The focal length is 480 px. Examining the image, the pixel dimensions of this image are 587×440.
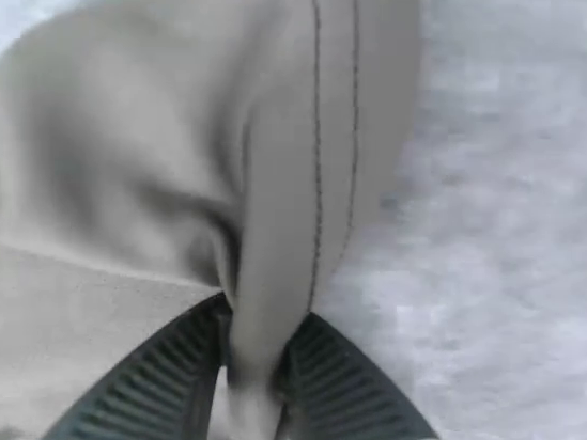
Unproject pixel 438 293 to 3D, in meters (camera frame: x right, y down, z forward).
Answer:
(0.040, 0.020, 0.133)

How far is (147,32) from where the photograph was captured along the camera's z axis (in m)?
0.100

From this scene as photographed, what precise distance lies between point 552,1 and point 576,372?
10.7 centimetres

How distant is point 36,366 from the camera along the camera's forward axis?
0.138 m

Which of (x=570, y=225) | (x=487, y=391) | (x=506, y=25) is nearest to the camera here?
(x=506, y=25)

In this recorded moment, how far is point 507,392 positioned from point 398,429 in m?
0.085

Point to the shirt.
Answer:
[288, 216]

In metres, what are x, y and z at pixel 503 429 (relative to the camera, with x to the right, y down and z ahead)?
(0.069, 0.069, 0.159)

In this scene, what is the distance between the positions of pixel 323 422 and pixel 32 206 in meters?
0.082

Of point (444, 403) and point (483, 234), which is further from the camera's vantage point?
point (444, 403)

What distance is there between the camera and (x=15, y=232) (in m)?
0.117

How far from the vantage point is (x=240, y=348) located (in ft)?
0.404

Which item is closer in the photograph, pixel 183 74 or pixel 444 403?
pixel 183 74

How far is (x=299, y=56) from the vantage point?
4.01 inches

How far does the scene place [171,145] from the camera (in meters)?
0.110

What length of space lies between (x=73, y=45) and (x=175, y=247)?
0.050 meters

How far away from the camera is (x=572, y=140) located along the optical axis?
0.112m

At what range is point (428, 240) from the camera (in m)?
0.125
